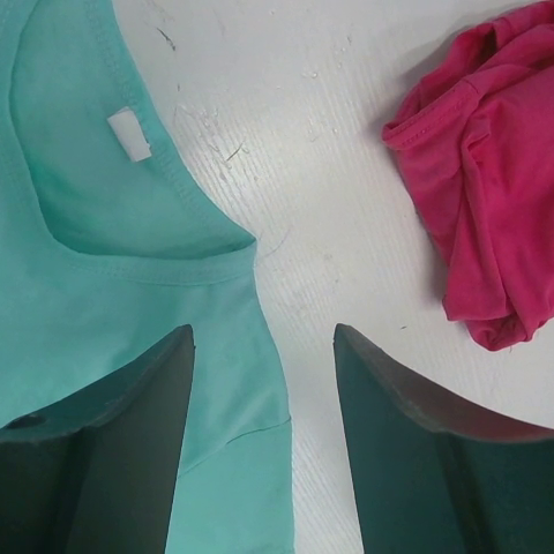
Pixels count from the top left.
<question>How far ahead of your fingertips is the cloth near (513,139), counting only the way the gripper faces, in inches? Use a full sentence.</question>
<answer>The axial distance from the jaws to the cloth near (513,139) is 5.8 inches.</answer>
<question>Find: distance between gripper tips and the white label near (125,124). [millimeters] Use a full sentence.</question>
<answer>The gap from the gripper tips to the white label near (125,124) is around 153 millimeters.</answer>
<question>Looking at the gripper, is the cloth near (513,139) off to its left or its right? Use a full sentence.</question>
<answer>Horizontally, the cloth near (513,139) is offset from the gripper to the right.</answer>
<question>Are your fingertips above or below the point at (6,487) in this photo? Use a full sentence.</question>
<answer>The fingertips appear above the point at (6,487) in the photo.</answer>
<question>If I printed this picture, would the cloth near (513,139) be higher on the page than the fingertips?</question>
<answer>Yes.</answer>
